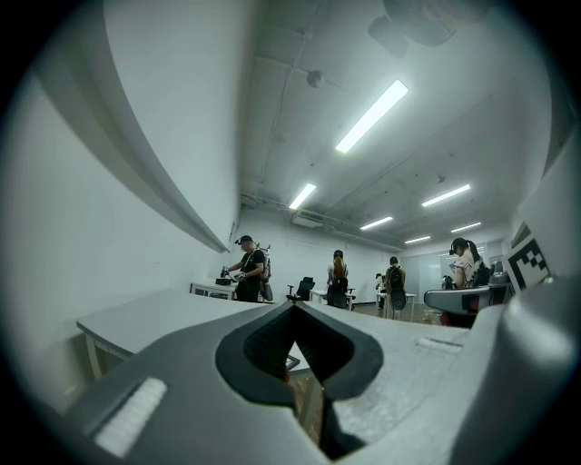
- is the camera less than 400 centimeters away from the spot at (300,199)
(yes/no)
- Yes
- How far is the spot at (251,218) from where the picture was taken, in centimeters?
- Roughly 418.4 centimeters.
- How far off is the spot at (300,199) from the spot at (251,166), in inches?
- Roughly 50.7 inches.
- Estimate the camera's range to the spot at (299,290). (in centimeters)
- Approximately 367.4 centimeters.
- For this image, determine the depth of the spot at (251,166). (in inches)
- It's 103.6 inches away.
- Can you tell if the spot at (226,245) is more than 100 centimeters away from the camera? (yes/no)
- Yes
